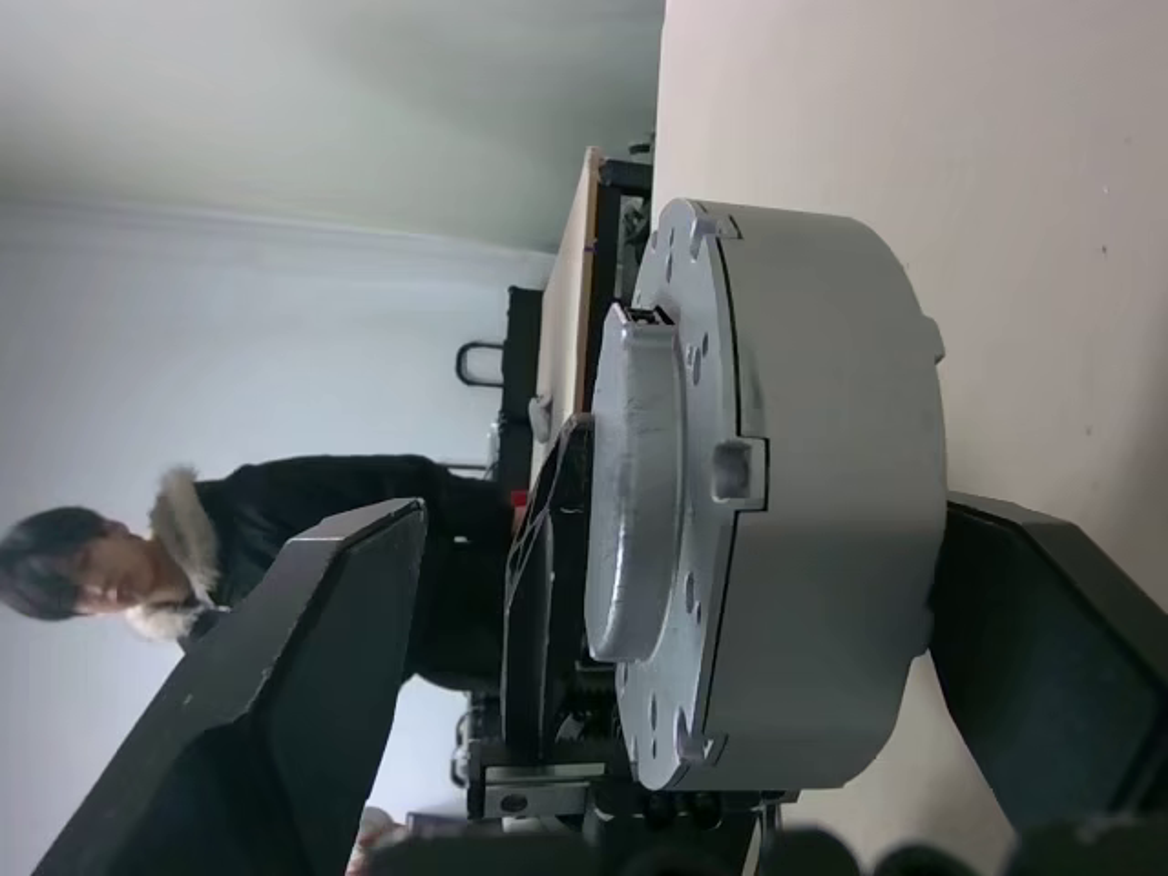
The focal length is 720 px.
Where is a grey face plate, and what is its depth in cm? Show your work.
Pixel: (639, 475)
Opposite edges: (756, 788), (778, 210)
Span in pixels = √((778 − 756)² + (788 − 210)²) = 578 px
Actual span ≈ 7.7 cm
Distance from the camera = focal length × actual span / span in pixels = 720 × 7.7 / 578 = 9.6 cm
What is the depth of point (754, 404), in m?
0.08
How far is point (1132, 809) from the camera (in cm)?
6.1
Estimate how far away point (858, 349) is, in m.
0.08
